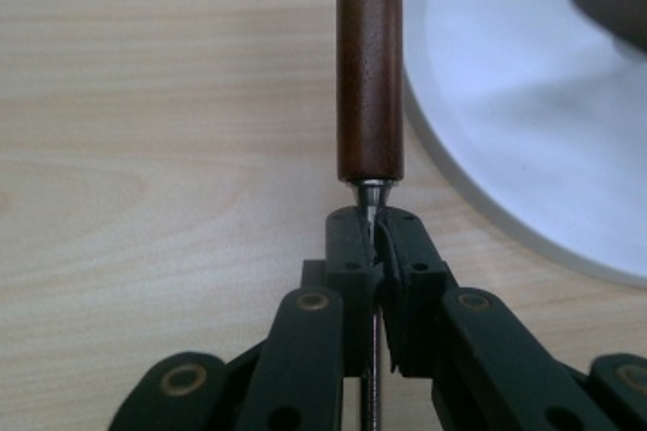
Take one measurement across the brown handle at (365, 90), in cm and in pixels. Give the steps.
Actual span: about 1.6 cm
Edge pixels: (338, 90), (401, 90)
Span in the image = 401 - 338 = 63 px
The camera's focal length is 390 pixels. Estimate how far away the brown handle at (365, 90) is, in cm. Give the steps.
Distance from the camera = focal length * actual span / span in the image = 390 * 1.6 / 63 = 9.9 cm
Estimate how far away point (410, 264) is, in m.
0.08
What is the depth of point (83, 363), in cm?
13.1
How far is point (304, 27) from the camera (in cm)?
17.5
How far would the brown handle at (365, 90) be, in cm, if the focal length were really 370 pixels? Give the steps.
Distance from the camera = focal length * actual span / span in the image = 370 * 1.6 / 63 = 9.4 cm
